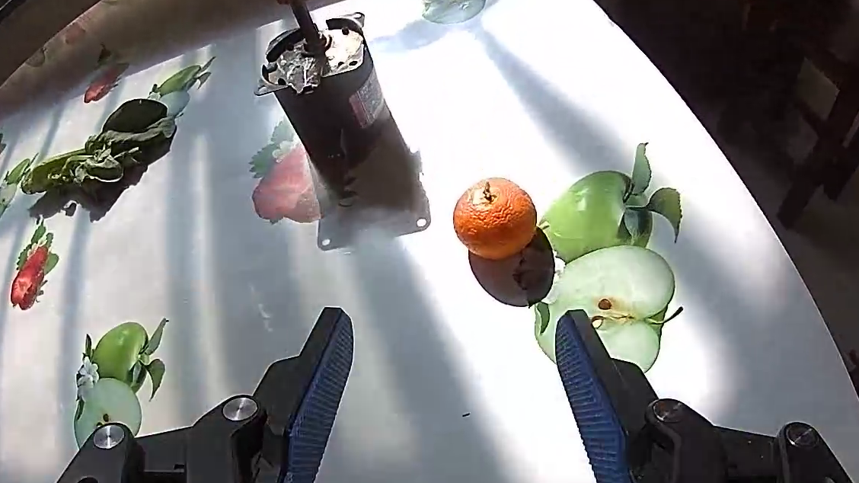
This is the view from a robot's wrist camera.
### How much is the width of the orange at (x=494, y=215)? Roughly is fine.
3 cm

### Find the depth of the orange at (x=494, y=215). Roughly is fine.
19 cm

